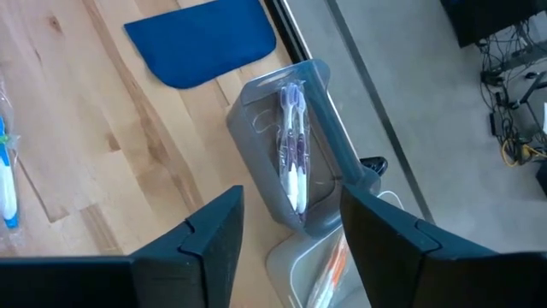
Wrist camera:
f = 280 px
Tell me the sideways distance I'd have to cover to line up with the grey plastic bin at (318, 85). [centimeters] right: 5.2
Compute the depth of the grey plastic bin at (318, 85) in camera coordinates. [centimeters] Leave out the unit. 37.8
To aim straight at the grey plastic bin at (318, 85), how far up or down in the gripper frame should the gripper travel, in centimeters? up: 0.6
